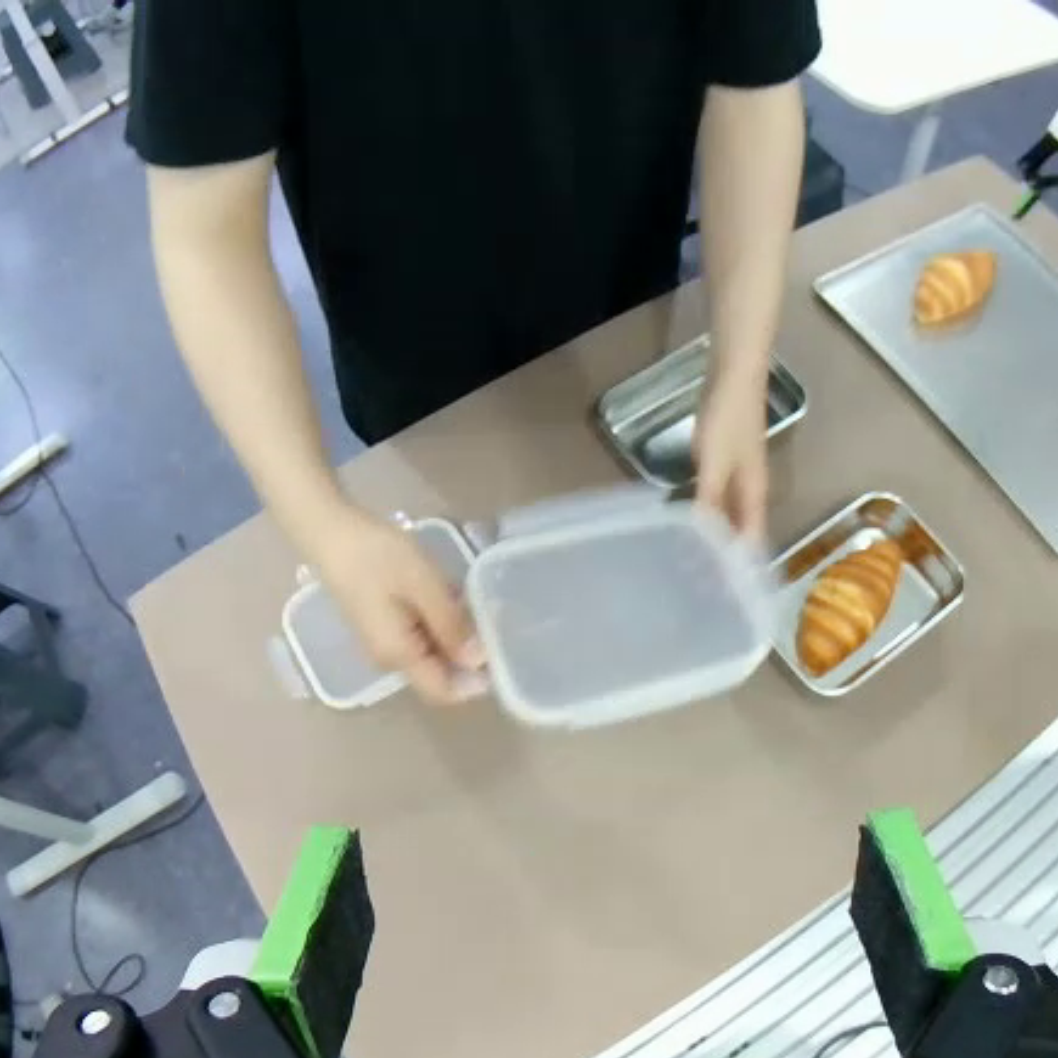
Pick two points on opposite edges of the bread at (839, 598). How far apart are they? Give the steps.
Physical size ≈ 6.6 cm
Edges: (815, 582), (877, 624)
Apparent size = √((877 - 815)² + (624 - 582)²) = 75 px
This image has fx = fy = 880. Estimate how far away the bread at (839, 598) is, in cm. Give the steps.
Depth = focal length × physical size / apparent size = 880 × 6.6 / 75 = 77.4 cm
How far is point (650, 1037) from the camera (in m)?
0.773
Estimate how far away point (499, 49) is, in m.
0.566
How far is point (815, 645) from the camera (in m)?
0.748
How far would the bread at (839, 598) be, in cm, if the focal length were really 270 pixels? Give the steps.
Depth = focal length × physical size / apparent size = 270 × 6.6 / 75 = 23.8 cm
